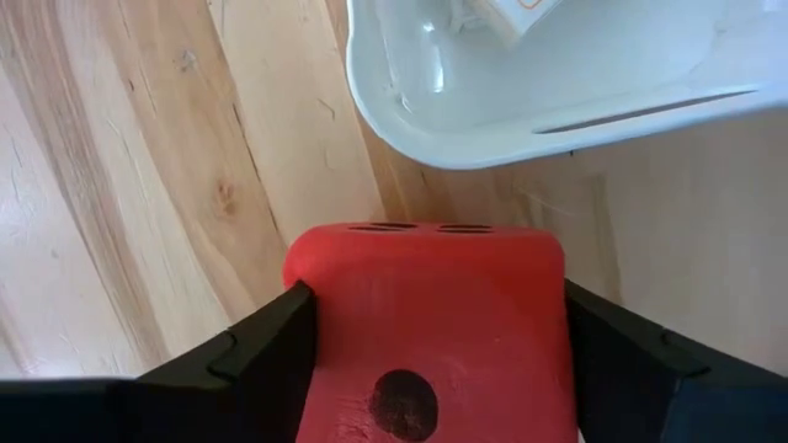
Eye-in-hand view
the smooth white plastic bin @ (541, 85) offset from fingertips (cm; count right and down and forward as positive) = 3.9, -5.4, 4.7
the soft red dotted foam die @ (429, 323) left-right offset (cm; use signs: + is right) = -0.3
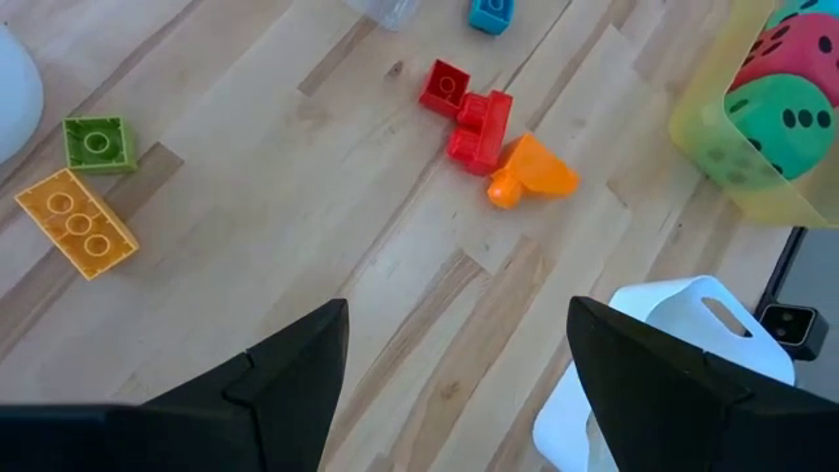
the green block @ (97, 142) offset from fingertips (cm; count right and down and forward as positive) = -22.0, -2.2, 17.7
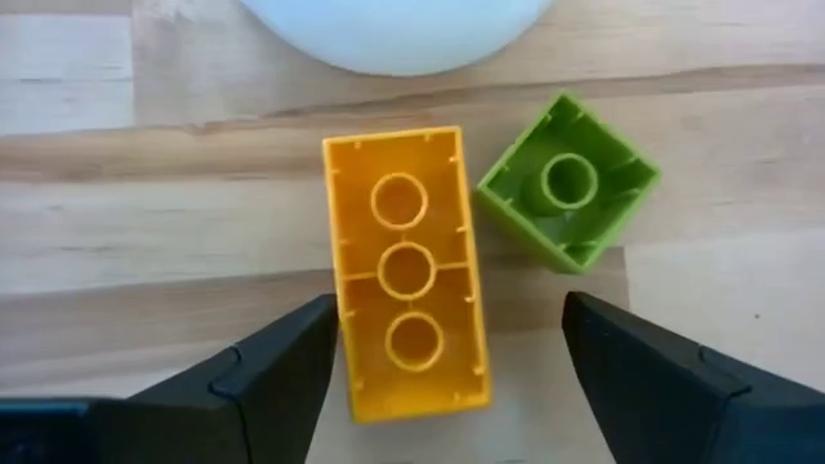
the yellow block @ (406, 272) offset from fingertips (cm; count right and down and forward as positive) = -1.2, -1.6, -1.2
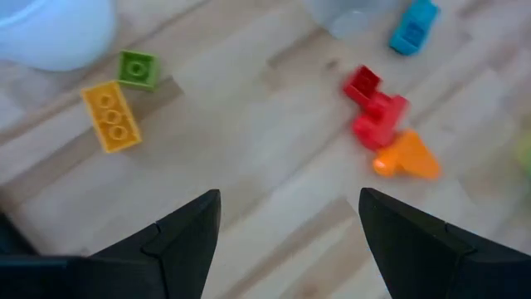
the green block @ (136, 70) offset from fingertips (cm; use signs: + is right and down and forward) = -14.1, -4.1, 17.9
